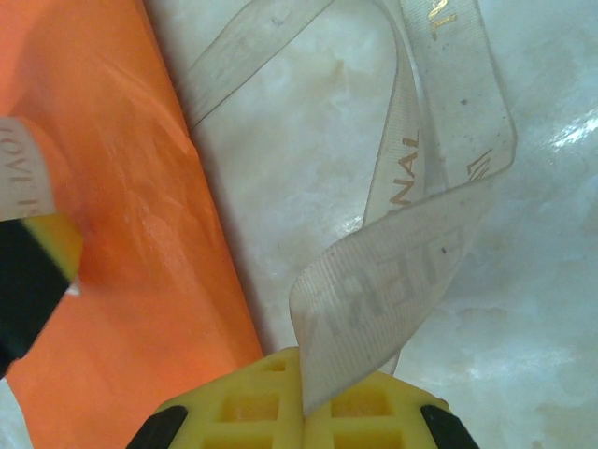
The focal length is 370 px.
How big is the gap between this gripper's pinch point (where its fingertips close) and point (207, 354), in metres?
0.109

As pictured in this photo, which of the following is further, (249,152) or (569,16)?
(249,152)

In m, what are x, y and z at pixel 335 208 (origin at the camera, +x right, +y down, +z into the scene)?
(0.017, -0.009, 0.171)

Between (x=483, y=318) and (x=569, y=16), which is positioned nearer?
(x=569, y=16)

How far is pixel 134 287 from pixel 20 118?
0.350ft

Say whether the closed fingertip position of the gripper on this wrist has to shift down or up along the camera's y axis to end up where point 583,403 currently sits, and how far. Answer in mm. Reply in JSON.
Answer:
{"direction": "down", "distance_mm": 34}

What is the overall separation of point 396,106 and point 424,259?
98mm

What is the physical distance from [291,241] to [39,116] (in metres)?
0.144

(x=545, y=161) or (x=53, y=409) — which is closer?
(x=545, y=161)

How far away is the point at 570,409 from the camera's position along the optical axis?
14.7 cm

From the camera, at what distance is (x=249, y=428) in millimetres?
59

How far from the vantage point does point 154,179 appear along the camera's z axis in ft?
0.566

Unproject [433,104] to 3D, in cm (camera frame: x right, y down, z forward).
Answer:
(5.2, -4.9, 14.3)

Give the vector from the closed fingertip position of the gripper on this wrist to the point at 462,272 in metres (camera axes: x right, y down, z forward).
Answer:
(0.068, -0.017, 0.059)

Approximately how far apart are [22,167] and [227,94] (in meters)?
0.107

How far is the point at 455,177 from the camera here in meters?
0.146

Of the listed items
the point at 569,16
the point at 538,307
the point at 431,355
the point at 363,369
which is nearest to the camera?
the point at 363,369

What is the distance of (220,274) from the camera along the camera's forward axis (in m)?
0.181

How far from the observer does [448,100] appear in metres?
0.141

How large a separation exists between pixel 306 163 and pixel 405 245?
4.30 inches

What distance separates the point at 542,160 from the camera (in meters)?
0.132

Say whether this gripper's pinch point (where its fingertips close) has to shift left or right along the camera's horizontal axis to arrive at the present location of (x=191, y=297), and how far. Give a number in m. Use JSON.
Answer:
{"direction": "left", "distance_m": 0.054}

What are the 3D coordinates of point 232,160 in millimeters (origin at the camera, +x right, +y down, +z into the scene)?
(-35, -35, 189)

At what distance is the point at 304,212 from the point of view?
17.8 centimetres

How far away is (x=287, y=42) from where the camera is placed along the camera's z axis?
16.3 centimetres

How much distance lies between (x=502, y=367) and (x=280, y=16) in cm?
17.9

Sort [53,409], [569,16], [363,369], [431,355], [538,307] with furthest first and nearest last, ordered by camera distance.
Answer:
[53,409], [431,355], [538,307], [569,16], [363,369]
